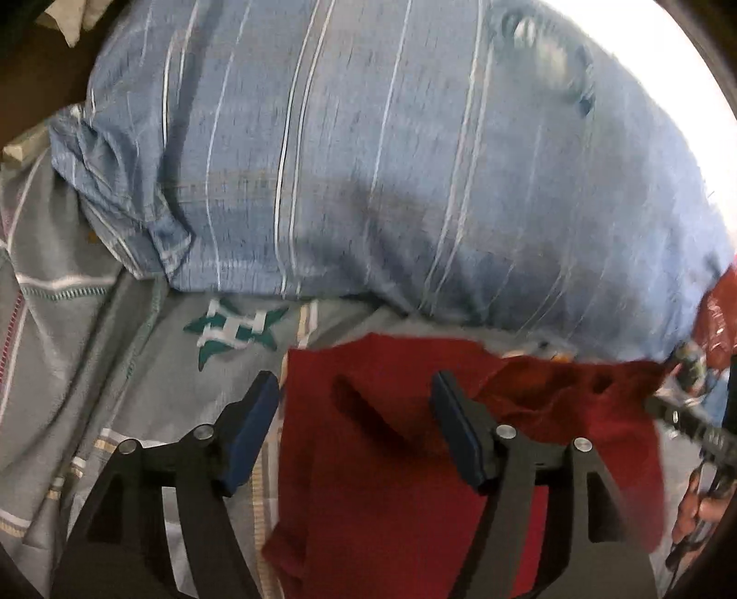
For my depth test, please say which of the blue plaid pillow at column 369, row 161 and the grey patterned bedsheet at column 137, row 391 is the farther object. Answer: The blue plaid pillow lies farther out.
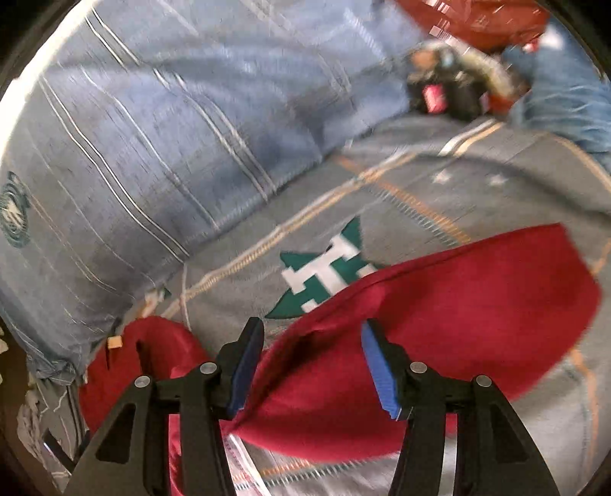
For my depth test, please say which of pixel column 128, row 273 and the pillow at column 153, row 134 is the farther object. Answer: Pixel column 128, row 273 lies farther out.
